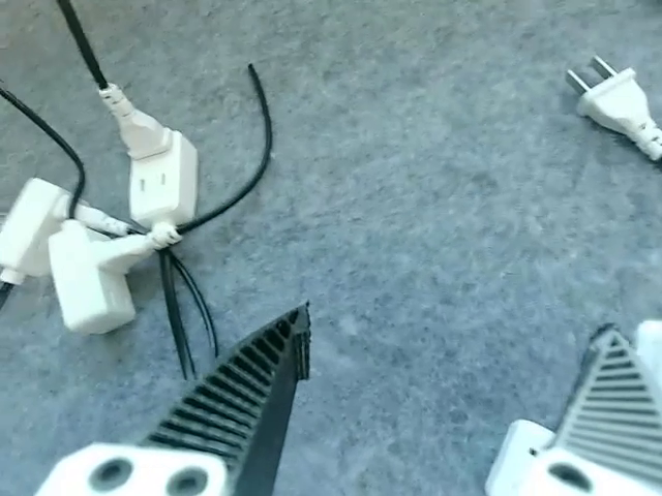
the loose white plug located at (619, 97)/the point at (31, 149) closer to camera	The loose white plug located at (619, 97)
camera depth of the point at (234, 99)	258 millimetres
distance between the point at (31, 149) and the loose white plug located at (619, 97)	319 millimetres
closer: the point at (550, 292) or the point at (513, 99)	The point at (550, 292)
